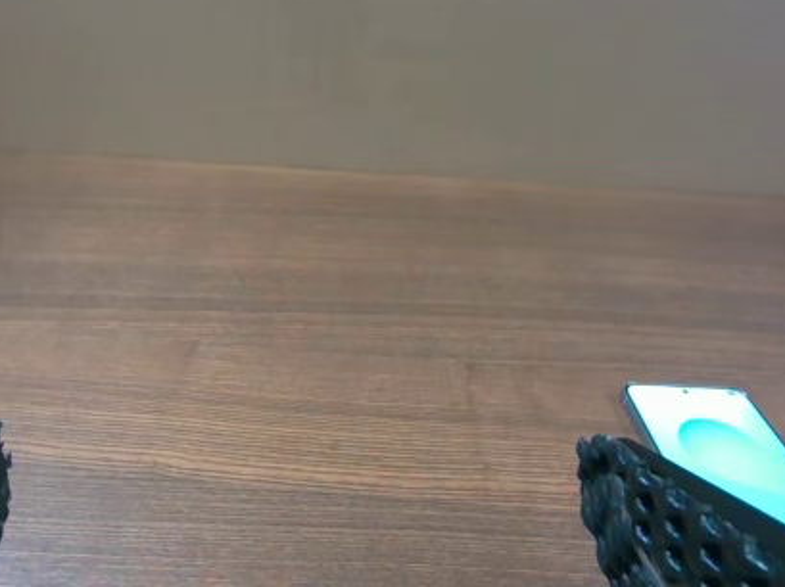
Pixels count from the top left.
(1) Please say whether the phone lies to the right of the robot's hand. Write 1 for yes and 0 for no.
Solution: 1
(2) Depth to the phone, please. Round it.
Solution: about 13 inches
